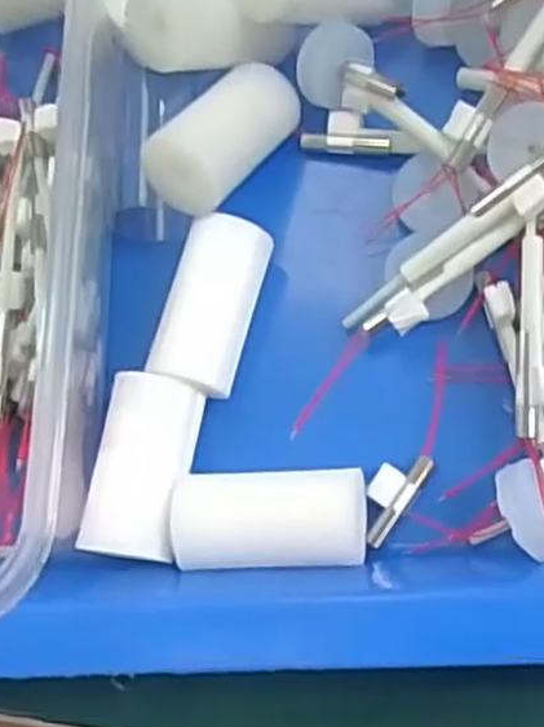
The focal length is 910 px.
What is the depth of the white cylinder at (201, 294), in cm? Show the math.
Opposite edges: (239, 216), (185, 382)
Real span: about 4.1 cm
Apparent span = sqrt((239 - 185)^2 + (382 - 216)^2) = 175 px
Depth = focal length * real span / apparent span = 910 * 4.1 / 175 = 21.3 cm
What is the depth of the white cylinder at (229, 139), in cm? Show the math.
Opposite edges: (282, 73), (158, 197)
Real span: about 4.2 cm
Apparent span = sqrt((282 - 158)^2 + (197 - 73)^2) = 175 px
Depth = focal length * real span / apparent span = 910 * 4.2 / 175 = 21.8 cm
